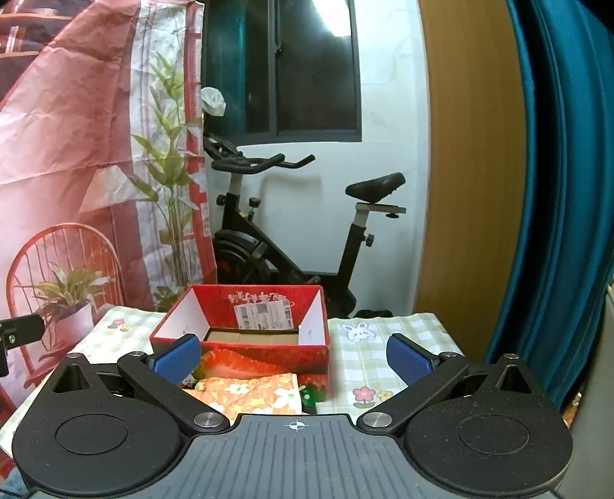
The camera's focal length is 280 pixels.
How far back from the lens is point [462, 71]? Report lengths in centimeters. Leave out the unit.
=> 54.3
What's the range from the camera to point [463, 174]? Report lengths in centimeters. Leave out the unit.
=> 64.8
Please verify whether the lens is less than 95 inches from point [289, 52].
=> yes
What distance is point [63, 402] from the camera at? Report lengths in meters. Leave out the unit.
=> 0.048
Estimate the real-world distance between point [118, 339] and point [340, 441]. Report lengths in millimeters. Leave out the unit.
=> 759
